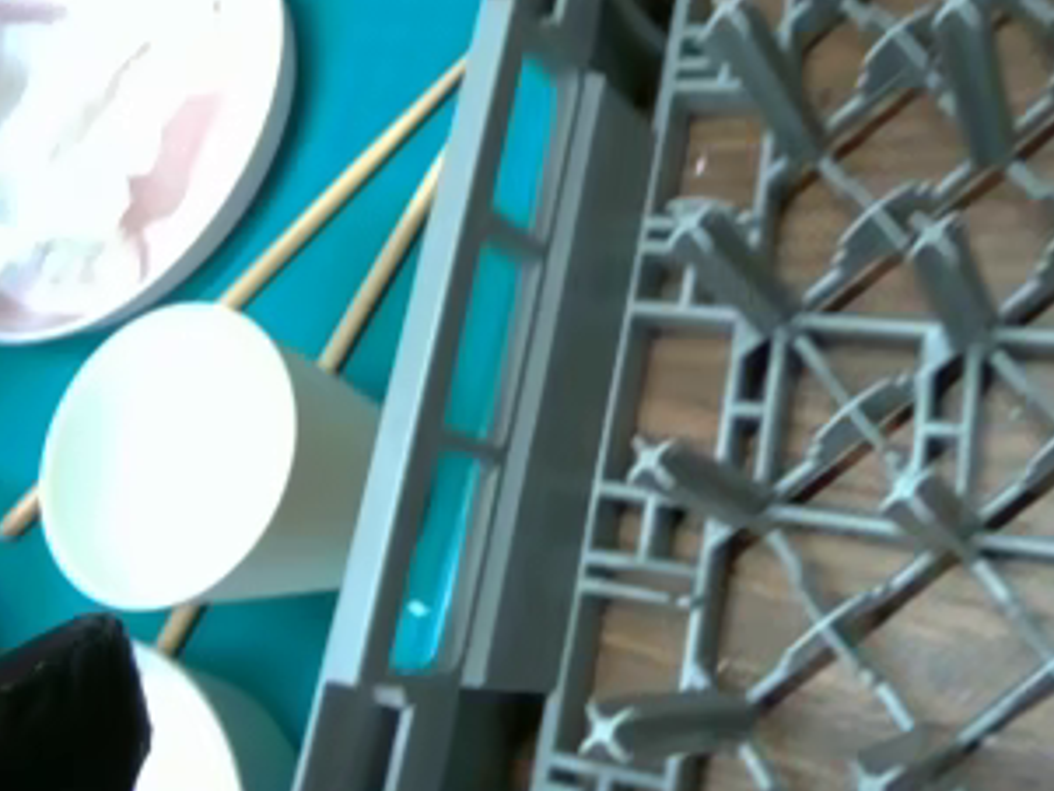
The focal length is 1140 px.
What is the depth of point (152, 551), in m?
0.280
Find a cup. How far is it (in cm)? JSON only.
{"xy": [183, 463], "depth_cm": 28.6}
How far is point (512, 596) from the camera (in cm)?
27.6
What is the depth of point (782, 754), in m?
0.288
